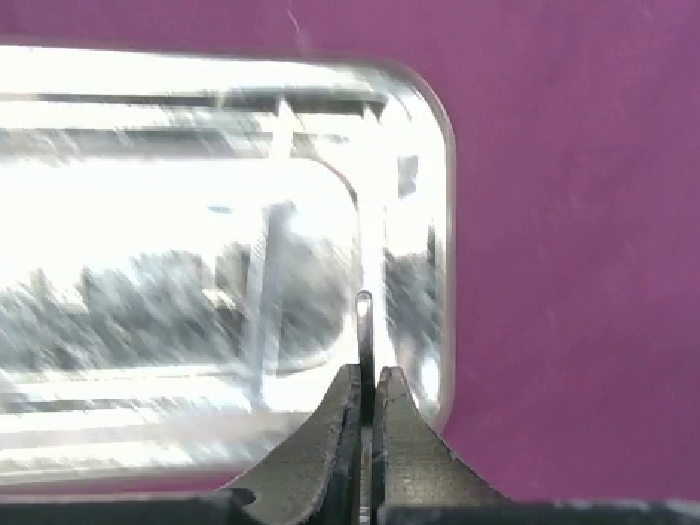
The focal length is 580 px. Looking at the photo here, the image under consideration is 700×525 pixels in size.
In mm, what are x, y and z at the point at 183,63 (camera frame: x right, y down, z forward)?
(-64, -77, 232)

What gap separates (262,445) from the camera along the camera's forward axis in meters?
0.248

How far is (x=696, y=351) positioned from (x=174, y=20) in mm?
272

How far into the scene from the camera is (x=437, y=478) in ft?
0.254

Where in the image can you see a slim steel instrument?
(366, 316)

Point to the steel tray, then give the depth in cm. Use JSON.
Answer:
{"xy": [436, 185], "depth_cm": 24.2}

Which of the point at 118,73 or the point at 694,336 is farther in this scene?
the point at 694,336

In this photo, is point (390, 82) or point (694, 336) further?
point (694, 336)

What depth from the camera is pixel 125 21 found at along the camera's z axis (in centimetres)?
23.0

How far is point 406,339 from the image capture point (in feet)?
0.811

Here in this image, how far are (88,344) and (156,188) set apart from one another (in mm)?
68

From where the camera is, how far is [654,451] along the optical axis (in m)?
0.264

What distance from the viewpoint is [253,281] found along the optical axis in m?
0.242

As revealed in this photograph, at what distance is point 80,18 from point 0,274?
4.01 inches

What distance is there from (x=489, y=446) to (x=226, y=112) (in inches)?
7.19

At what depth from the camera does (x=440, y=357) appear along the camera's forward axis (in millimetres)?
249

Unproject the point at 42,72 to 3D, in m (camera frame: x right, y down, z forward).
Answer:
(-0.114, -0.071, 0.228)

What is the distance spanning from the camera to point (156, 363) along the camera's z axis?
0.793 feet
